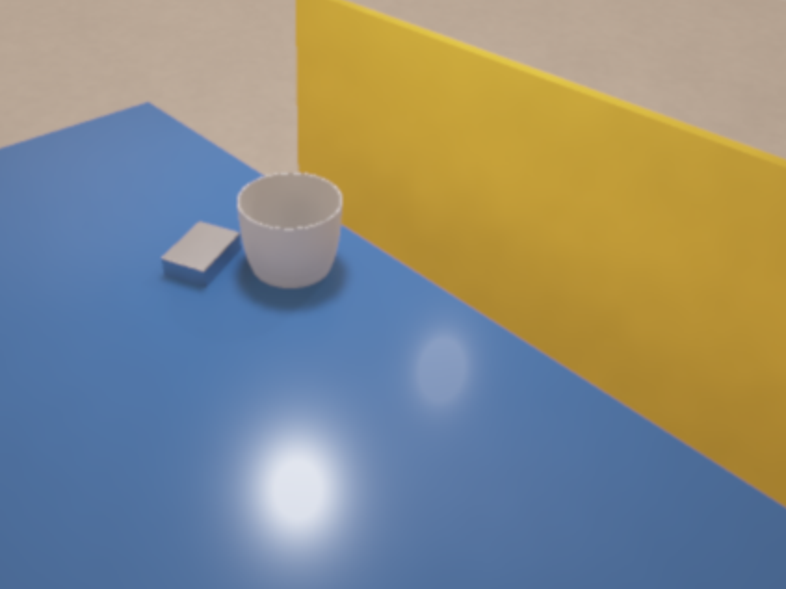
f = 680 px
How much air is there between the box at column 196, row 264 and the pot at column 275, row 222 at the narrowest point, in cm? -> Approximately 1.3 cm.
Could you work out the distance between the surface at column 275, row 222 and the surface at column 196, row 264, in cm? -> Approximately 12.2 cm.
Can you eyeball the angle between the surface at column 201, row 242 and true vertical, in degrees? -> Approximately 90°.
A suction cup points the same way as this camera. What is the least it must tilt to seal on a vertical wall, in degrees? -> Approximately 40°.
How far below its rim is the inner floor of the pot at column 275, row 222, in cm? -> Approximately 8.0 cm.
